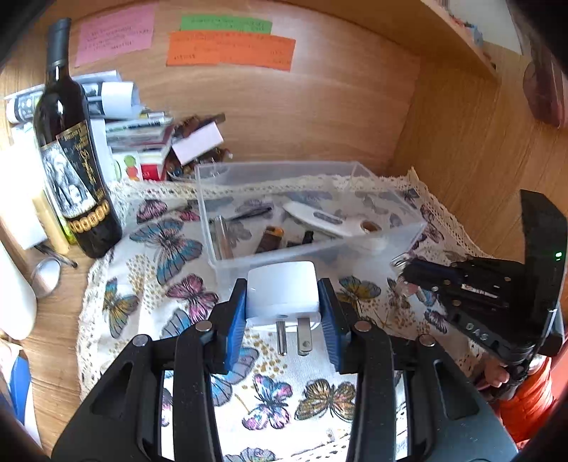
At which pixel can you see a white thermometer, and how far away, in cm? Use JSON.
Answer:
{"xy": [320, 218], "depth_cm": 29.0}

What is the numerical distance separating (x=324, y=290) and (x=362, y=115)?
43.2 centimetres

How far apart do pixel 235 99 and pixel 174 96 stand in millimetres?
106

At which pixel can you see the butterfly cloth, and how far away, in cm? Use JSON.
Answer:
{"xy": [149, 284], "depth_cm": 18.9}

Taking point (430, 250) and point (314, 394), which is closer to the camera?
point (314, 394)

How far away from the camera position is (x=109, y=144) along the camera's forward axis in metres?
0.178

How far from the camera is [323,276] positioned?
0.242 meters

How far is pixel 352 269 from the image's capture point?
25.5cm

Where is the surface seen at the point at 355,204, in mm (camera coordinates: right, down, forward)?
(126, -45, 370)

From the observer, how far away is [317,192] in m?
0.377

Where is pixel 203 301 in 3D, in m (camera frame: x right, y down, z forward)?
(-0.077, 0.069, 0.191)

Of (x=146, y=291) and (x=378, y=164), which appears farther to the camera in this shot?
(x=378, y=164)

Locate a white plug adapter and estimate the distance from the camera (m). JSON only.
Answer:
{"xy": [282, 293], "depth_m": 0.098}

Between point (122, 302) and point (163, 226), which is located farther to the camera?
point (163, 226)

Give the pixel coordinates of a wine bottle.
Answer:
(73, 171)

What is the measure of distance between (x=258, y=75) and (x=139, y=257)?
32.5 centimetres

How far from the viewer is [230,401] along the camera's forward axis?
128mm

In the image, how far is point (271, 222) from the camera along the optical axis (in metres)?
0.297

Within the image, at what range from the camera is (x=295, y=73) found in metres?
0.307

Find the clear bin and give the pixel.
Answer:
[249,256]

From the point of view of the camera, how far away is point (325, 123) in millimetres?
396

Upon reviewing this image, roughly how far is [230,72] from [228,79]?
13mm

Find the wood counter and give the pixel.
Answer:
[53, 341]
